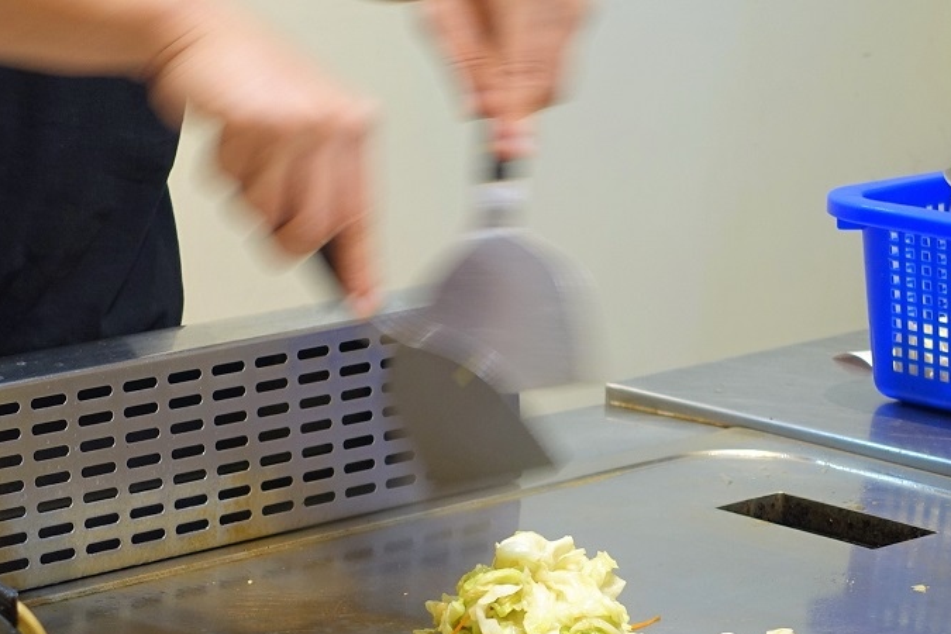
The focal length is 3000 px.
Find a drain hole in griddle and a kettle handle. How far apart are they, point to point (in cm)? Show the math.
Drain hole in griddle: at (827, 521), depth ≈ 234.6 cm
Kettle handle: at (17, 622), depth ≈ 148.4 cm
Offset across the image ≈ 50.5 cm
Depth offset = 234.6 - 148.4 = 86.2 cm
Total distance = √(offset across the image² + depth offset²) = √(50.5² + 86.2²) = 99.9 cm
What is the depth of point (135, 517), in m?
2.210
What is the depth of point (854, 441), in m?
2.494
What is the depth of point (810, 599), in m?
2.133
